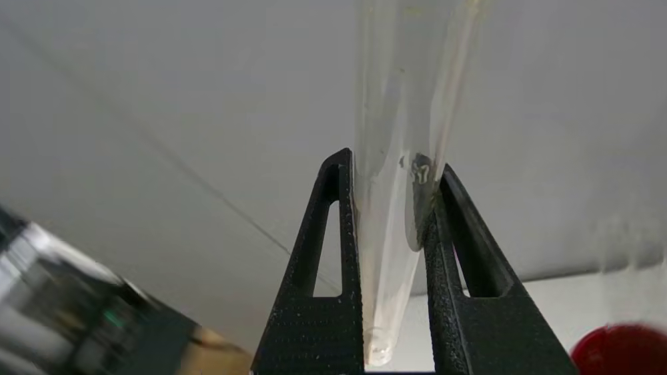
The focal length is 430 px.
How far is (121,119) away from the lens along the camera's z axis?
1.378 feet

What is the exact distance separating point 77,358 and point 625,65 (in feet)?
6.795

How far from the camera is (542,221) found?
1.243 feet

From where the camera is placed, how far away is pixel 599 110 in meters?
0.285

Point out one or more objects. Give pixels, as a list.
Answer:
- clear test tube (405, 110)

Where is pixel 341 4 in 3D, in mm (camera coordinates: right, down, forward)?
(6, -120, 278)

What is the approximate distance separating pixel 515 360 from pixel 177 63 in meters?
0.347

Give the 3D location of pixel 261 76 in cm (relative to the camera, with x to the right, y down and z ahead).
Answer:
(-5.6, -8.7, 33.8)

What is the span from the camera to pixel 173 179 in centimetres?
47.2

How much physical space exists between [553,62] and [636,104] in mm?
65

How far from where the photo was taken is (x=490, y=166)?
1.136 ft

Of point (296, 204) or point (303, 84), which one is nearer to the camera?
point (303, 84)

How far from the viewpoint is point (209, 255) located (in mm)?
586

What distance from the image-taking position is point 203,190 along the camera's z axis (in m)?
0.473

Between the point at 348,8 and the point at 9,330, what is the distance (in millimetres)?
1976

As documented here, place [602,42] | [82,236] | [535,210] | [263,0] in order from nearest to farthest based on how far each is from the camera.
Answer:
[602,42], [263,0], [535,210], [82,236]

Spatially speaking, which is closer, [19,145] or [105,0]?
[105,0]

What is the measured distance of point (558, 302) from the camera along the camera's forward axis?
0.410m
